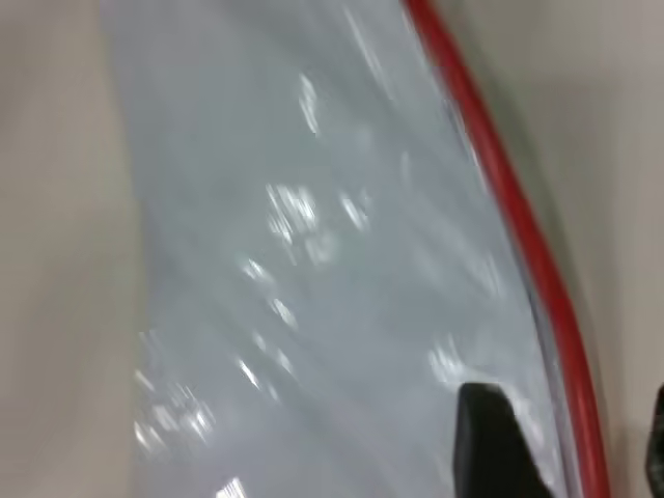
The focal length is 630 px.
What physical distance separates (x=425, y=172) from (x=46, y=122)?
0.932 feet

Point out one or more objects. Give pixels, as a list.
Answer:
- red zipper (519,228)

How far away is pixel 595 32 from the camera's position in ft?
0.783

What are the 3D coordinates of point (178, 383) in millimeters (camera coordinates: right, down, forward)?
(-74, 65, 318)

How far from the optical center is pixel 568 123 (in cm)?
24.0

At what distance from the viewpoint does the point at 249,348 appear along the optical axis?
29.9 cm

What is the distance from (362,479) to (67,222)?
0.814 feet

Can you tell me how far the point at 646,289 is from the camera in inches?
8.58

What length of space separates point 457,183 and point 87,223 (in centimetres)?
23.3

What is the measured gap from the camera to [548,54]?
24.7 centimetres

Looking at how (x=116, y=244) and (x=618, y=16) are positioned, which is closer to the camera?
(x=618, y=16)

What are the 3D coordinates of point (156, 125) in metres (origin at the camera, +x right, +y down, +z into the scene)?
(-0.098, -0.075, 0.365)

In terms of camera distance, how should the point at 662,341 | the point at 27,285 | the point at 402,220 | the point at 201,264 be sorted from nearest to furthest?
the point at 662,341 → the point at 402,220 → the point at 201,264 → the point at 27,285

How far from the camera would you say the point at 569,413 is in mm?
217

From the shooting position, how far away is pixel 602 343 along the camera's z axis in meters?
0.221

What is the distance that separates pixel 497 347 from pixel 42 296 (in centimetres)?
28.5

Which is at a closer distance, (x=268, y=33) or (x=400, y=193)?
(x=400, y=193)

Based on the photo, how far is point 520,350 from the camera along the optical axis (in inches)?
9.28
